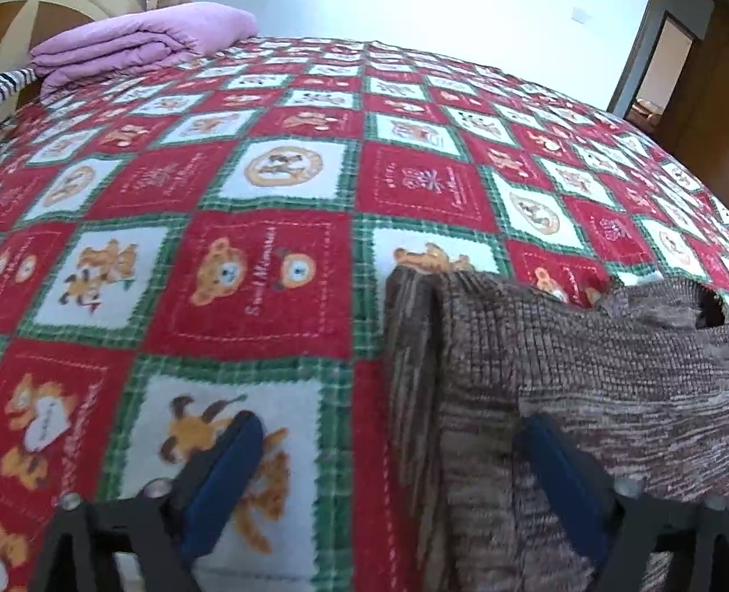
Operator: whether the spot at pixel (527, 511) is farther from the viewer than the spot at pixel (414, 153)
Robot: nope
Operator: Is the spot at pixel (278, 331) nearer the camera than the spot at pixel (504, 501), or is it the reverse?
Robot: the spot at pixel (504, 501)
Operator: Taking 8 cm as the threshold, is the spot at pixel (290, 433) beyond it from the camera?
Robot: yep
